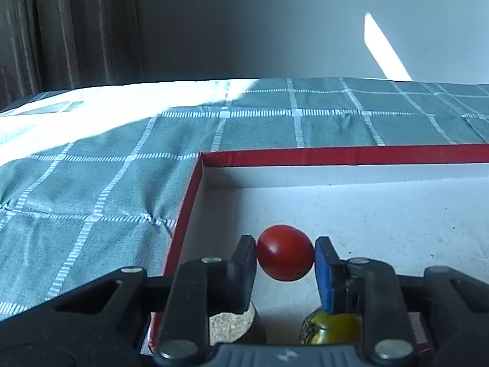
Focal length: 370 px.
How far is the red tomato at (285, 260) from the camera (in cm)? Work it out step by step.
Actual span ~ 2.2 cm
Opposite edges: (285, 225), (285, 281)
Span in pixels = 281 - 225 = 56 px
Depth = focal length * actual span / span in pixels = 370 * 2.2 / 56 = 14.5 cm
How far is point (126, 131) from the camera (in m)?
0.410
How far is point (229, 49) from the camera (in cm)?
113.3
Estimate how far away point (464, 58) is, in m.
0.973
